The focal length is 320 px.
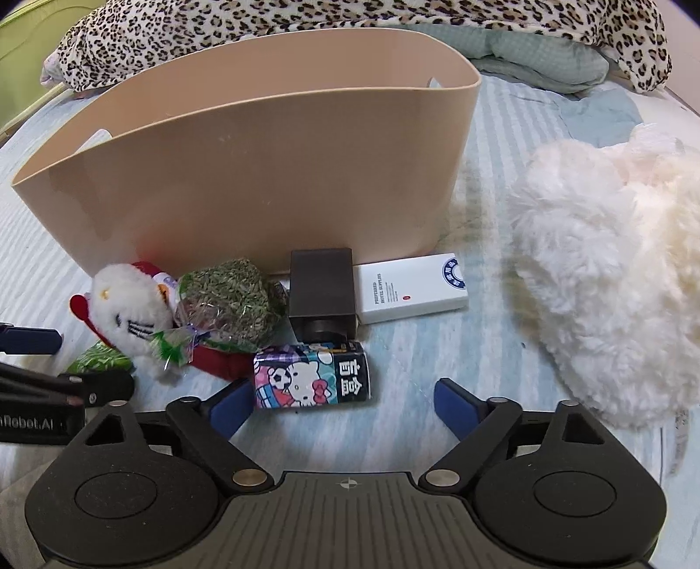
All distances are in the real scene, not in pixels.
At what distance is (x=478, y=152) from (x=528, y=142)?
8.8 cm

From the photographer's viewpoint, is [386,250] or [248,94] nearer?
[386,250]

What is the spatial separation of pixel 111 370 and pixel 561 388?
24.8 centimetres

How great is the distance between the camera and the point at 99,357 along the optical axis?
150 millimetres

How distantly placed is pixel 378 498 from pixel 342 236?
13.3 cm

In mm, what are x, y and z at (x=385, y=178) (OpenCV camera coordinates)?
(17, -56, 135)

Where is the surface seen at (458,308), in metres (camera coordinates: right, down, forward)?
(0.062, 0.000, 0.178)

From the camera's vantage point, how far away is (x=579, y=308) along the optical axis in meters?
0.113

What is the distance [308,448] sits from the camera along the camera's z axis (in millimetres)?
143

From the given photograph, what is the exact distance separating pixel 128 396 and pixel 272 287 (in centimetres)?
10.5

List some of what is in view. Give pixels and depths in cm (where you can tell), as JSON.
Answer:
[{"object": "red bow", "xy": [79, 307], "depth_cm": 14.6}, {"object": "white box", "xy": [411, 290], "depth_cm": 16.8}, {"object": "cartoon-print box", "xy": [313, 381], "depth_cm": 14.0}, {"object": "leopard-print duvet", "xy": [394, 22]}, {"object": "dark box", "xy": [322, 290], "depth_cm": 15.7}, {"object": "fluffy white plush", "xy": [613, 279], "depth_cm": 10.0}]

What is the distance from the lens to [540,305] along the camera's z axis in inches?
5.10

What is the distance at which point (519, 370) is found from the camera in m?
0.156

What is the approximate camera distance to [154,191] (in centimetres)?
12.8

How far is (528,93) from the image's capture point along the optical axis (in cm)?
37.6

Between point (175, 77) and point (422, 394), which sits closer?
point (422, 394)

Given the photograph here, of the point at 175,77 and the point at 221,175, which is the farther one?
the point at 175,77

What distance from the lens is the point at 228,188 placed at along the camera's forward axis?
0.132 meters
